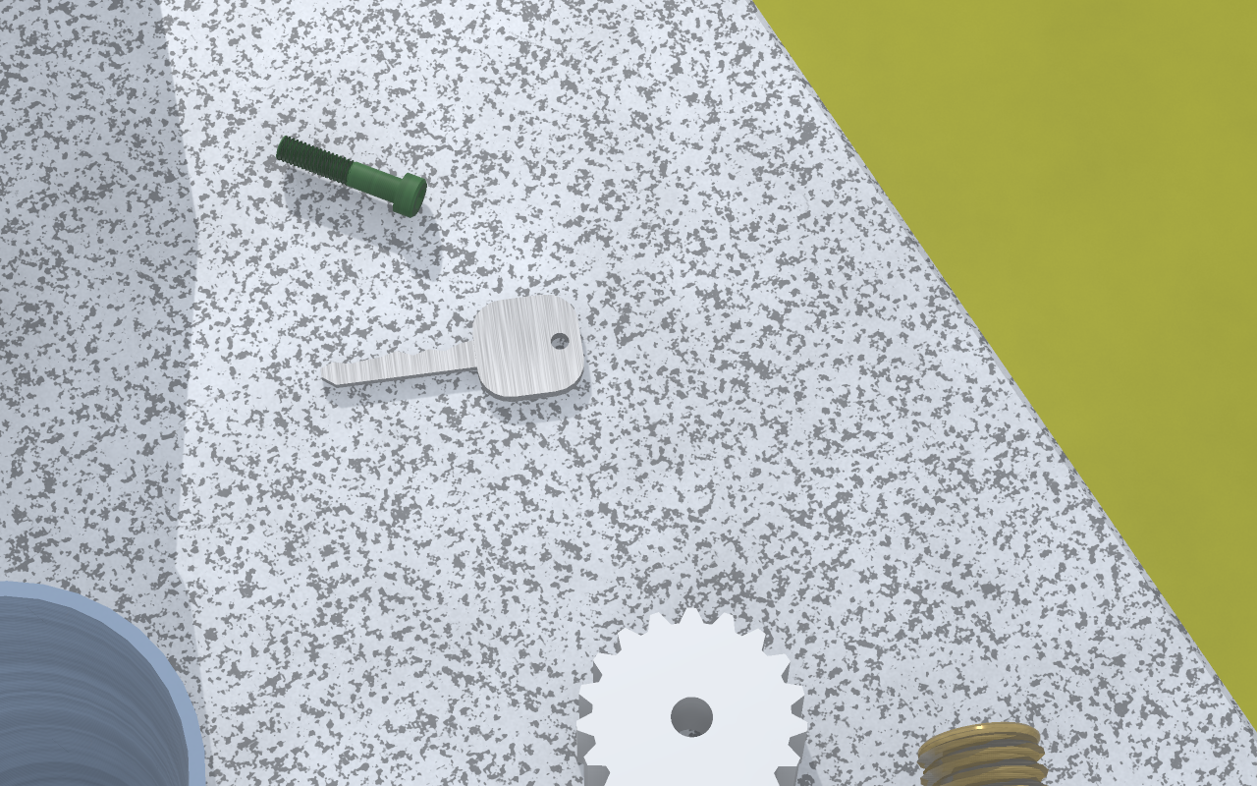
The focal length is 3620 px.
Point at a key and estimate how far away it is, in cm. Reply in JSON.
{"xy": [493, 352], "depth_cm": 78.7}
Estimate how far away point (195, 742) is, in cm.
66.1
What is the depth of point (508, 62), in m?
0.82
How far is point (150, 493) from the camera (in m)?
0.78
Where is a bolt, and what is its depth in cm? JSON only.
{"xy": [356, 175], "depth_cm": 79.9}
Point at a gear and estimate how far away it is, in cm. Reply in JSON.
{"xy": [695, 696], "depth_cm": 73.7}
